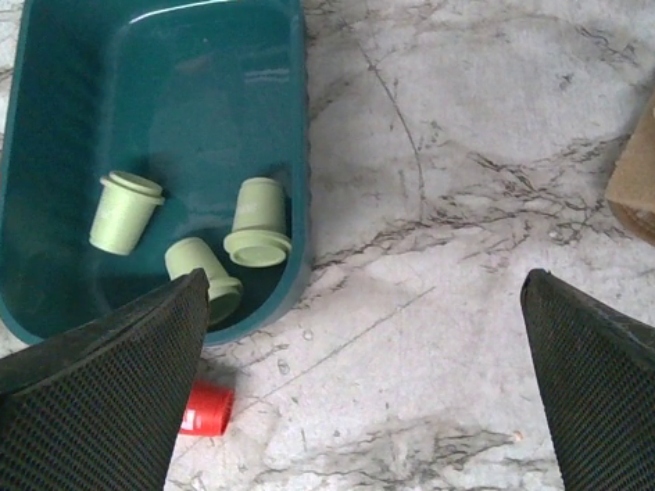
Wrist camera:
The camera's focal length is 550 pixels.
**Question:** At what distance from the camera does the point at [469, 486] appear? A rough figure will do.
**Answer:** about 0.27 m

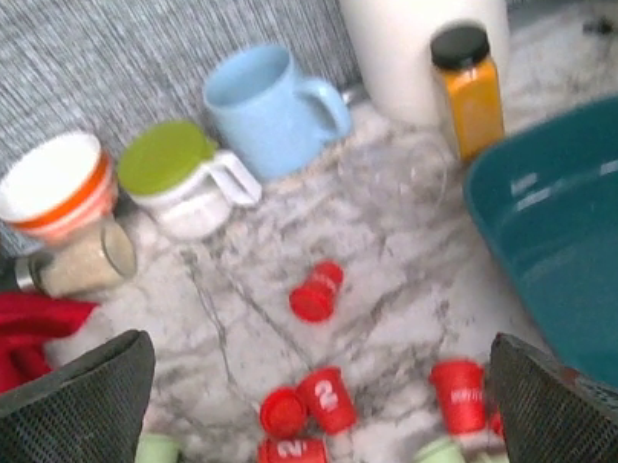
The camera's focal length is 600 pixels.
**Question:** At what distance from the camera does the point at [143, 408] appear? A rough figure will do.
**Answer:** about 0.14 m

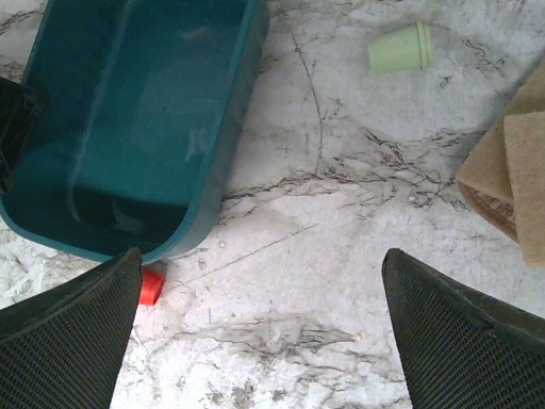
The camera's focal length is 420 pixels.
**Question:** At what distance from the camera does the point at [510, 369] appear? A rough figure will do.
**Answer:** about 0.07 m

